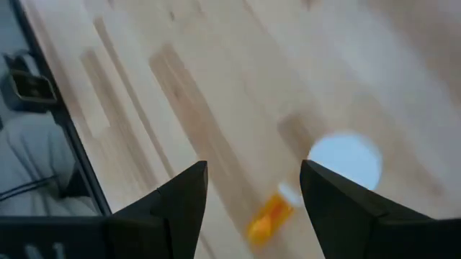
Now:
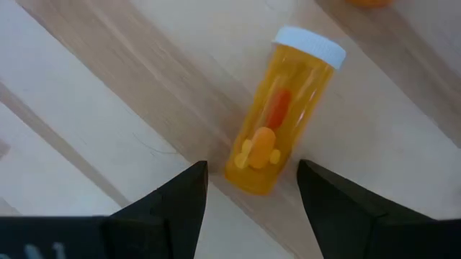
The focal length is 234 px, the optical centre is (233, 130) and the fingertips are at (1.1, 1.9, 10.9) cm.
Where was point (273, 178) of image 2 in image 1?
[273, 231]
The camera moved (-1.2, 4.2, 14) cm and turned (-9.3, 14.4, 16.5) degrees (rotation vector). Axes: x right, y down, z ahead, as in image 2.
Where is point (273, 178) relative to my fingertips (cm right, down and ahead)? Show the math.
Match in image 1: (273, 231)
Lens distortion: too large to triangulate
Depth ≈ 9.6 cm
Right of the camera = (x - centre x) × depth / focal length = (273 - 233) × 9.6 / 234 = 1.6 cm
Down from the camera = (y - centre y) × depth / focal length = (178 - 130) × 9.6 / 234 = 2.0 cm
From the fingertips = (right, down, depth) - fingertips = (1.6, 2.0, 9.6) - (1.1, 1.9, 10.9) = (0.5, 0.1, -1.3) cm
Would closing now pinch that exact spot? yes
